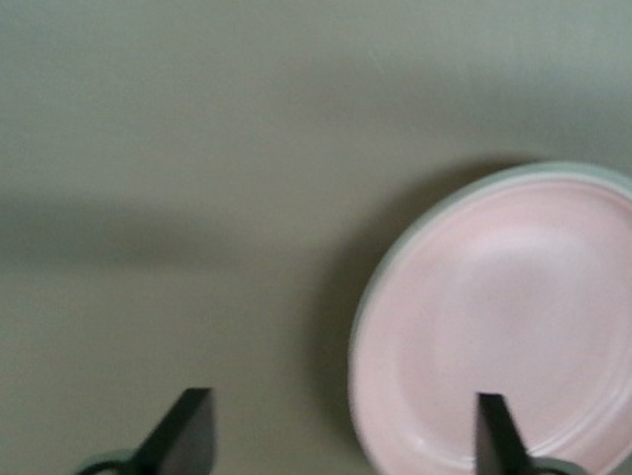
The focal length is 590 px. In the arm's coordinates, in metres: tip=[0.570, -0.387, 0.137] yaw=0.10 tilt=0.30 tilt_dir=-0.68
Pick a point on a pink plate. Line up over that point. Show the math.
Pink plate: pixel (528, 328)
Going straight down, the gripper lands at: (298, 257)
Gap right in the picture ≈ 0.119 m
Gap up in the picture ≈ -0.047 m
Picture right, in the arm's axes = (cos(yaw), sin(yaw)) = (cos(0.10), sin(0.10)) = (0.995, 0.100)
Picture up, in the arm's axes = (-sin(yaw), cos(yaw)) = (-0.100, 0.995)
Move = gap right × picture right + gap up × picture up = 0.119 × (0.995, 0.100) + (-0.047) × (-0.100, 0.995) = (0.123, -0.035) m
Goal = tip + move = (0.570, -0.387) + (0.123, -0.035) = (0.693, -0.422) m
Length of the move = √(0.123² + (-0.035)²) = 0.128 m
Already lined up (within 0.02 m)? 0.128 ≥ 0.02, so no
